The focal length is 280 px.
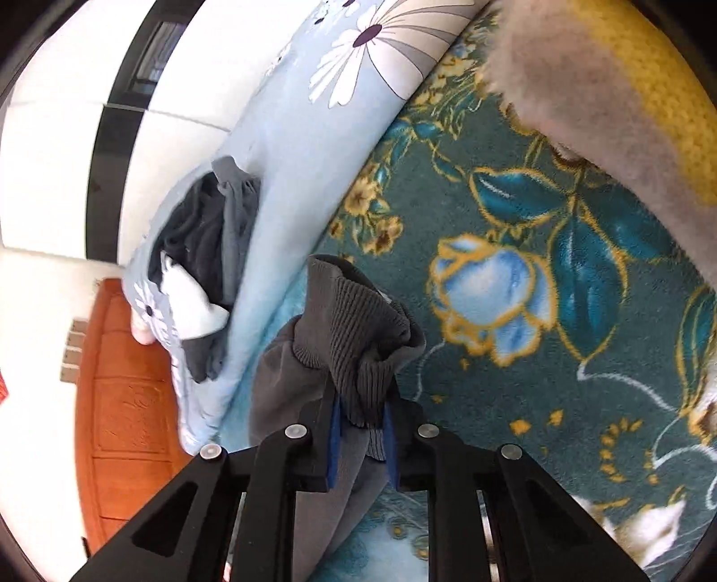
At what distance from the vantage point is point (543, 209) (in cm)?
11.2

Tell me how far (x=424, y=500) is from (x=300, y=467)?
0.434ft

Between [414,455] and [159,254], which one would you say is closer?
[414,455]

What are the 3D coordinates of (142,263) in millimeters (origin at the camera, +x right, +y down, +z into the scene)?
(-823, -169, 806)

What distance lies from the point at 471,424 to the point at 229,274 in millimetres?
337

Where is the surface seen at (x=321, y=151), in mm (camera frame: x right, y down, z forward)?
(-34, -148, 230)

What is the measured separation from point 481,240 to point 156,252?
0.447 metres

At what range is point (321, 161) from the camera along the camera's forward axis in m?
0.233

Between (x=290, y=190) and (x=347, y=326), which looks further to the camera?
(x=290, y=190)

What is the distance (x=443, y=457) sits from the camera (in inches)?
2.50

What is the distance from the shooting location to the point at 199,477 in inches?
2.08

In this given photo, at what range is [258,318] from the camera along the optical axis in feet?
1.131

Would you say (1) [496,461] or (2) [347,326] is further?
(2) [347,326]

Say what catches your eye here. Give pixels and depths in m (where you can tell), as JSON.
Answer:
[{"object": "pink-yellow blanket", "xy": [628, 90]}, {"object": "wooden headboard", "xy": [126, 403]}, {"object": "ribbed ankle cuffs", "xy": [359, 340], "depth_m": 0.108}]

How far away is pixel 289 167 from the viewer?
0.881 ft

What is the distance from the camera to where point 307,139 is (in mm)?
246

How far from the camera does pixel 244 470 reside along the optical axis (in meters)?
0.063

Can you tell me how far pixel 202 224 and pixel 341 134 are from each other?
0.807ft
